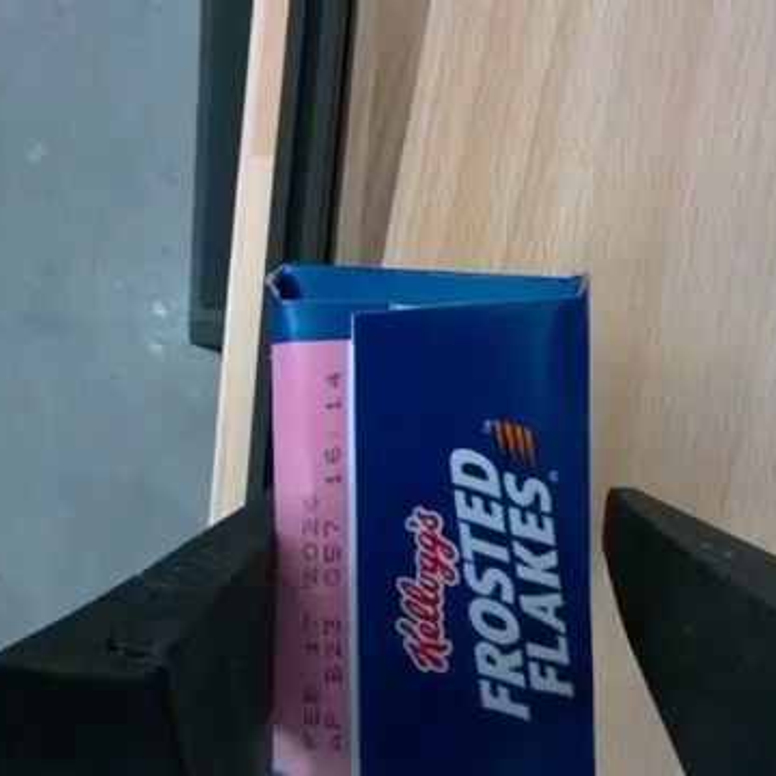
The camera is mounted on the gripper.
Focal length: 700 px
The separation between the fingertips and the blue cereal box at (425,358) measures 1.4 in.
